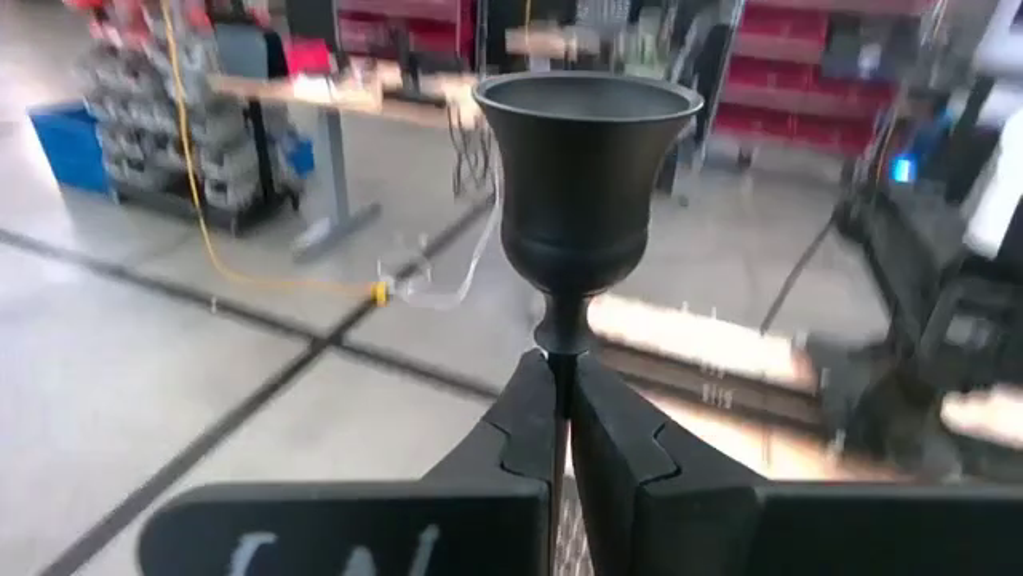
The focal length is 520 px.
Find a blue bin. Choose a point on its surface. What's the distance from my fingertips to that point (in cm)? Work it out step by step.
Where the fingertips would meet: pixel (563, 383), depth ≈ 11.0 cm
Blue bin: pixel (72, 144), depth ≈ 277.5 cm
Ahead = object depth − fingertip depth = 277.5 − 11.0 = 266.5 cm
Right of the fingertips ≈ -241.0 cm
Down from the fingertips ≈ -82.3 cm
Straight-line distance = √(ahead² + right² + down²) = √(266.5² + (-241.0)² + (-82.3)²) = 368.6 cm
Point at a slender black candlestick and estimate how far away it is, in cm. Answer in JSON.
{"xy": [579, 191], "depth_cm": 8.2}
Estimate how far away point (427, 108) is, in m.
1.939
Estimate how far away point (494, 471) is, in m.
0.062
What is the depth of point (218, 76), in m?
2.146
